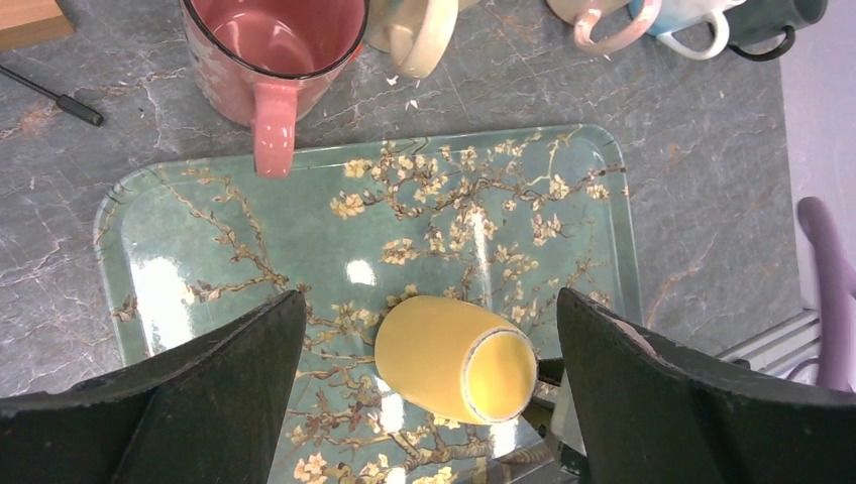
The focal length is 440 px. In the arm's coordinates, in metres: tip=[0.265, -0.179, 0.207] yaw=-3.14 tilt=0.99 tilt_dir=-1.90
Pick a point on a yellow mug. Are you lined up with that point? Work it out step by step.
Yellow mug: at (455, 363)
Where the gripper would land if lowered straight down: (316, 276)
Error right in the image: about 0.060 m
Error up in the image: about -0.048 m
Image right, in the arm's axes = (cos(yaw), sin(yaw)) = (cos(-3.14), sin(-3.14)) = (-1.000, -0.002)
Image up, in the arm's axes = (-sin(yaw), cos(yaw)) = (0.002, -1.000)
Move = error right * image right + error up * image up = 0.060 * (-1.000, -0.002) + (-0.048) * (0.002, -1.000) = (-0.060, 0.048) m
Goal = tip + move = (0.265, -0.179) + (-0.060, 0.048) = (0.205, -0.131) m
Distance to move = sqrt((-0.060)^2 + 0.048^2) = 0.077 m
Lined up (within 0.02 m)? 0.077 >= 0.02, so no
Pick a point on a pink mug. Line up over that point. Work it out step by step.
Pink mug: at (272, 45)
Where the gripper would land if lowered straight down: (316, 276)
Error right in the image: about -0.034 m
Error up in the image: about 0.162 m
Image right, in the arm's axes = (cos(yaw), sin(yaw)) = (cos(-3.14), sin(-3.14)) = (-1.000, -0.002)
Image up, in the arm's axes = (-sin(yaw), cos(yaw)) = (0.002, -1.000)
Move = error right * image right + error up * image up = -0.034 * (-1.000, -0.002) + 0.162 * (0.002, -1.000) = (0.034, -0.162) m
Goal = tip + move = (0.265, -0.179) + (0.034, -0.162) = (0.299, -0.341) m
Distance to move = sqrt(0.034^2 + (-0.162)^2) = 0.166 m
Lined up before the move (within 0.02 m)? 0.166 >= 0.02, so no
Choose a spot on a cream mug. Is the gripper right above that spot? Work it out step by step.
Cream mug: at (417, 39)
Where the gripper would land if lowered straight down: (316, 276)
Error right in the image: about 0.031 m
Error up in the image: about 0.133 m
Image right, in the arm's axes = (cos(yaw), sin(yaw)) = (cos(-3.14), sin(-3.14)) = (-1.000, -0.002)
Image up, in the arm's axes = (-sin(yaw), cos(yaw)) = (0.002, -1.000)
Move = error right * image right + error up * image up = 0.031 * (-1.000, -0.002) + 0.133 * (0.002, -1.000) = (-0.031, -0.133) m
Goal = tip + move = (0.265, -0.179) + (-0.031, -0.133) = (0.234, -0.312) m
Distance to move = sqrt((-0.031)^2 + (-0.133)^2) = 0.137 m
Lined up (within 0.02 m)? 0.137 >= 0.02, so no
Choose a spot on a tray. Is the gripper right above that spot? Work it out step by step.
Tray: at (479, 217)
Where the gripper would land if lowered straight down: (316, 276)
Error right in the image: about 0.141 m
Error up in the image: about 0.049 m
Image right, in the arm's axes = (cos(yaw), sin(yaw)) = (cos(-3.14), sin(-3.14)) = (-1.000, -0.002)
Image up, in the arm's axes = (-sin(yaw), cos(yaw)) = (0.002, -1.000)
Move = error right * image right + error up * image up = 0.141 * (-1.000, -0.002) + 0.049 * (0.002, -1.000) = (-0.141, -0.049) m
Goal = tip + move = (0.265, -0.179) + (-0.141, -0.049) = (0.124, -0.228) m
Distance to move = sqrt((-0.141)^2 + (-0.049)^2) = 0.149 m
Lined up (within 0.02 m)? 0.149 >= 0.02, so no
